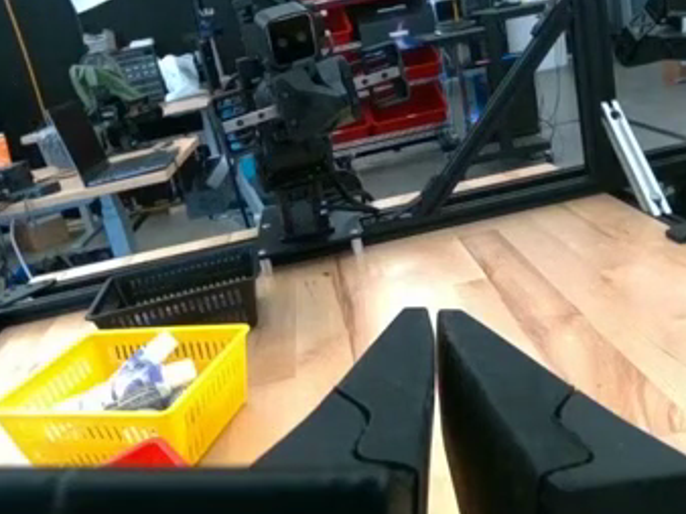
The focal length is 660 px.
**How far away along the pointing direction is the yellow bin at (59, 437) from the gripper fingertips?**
0.255 m

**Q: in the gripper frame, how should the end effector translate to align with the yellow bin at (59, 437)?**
Left 0.216 m; down 0.216 m

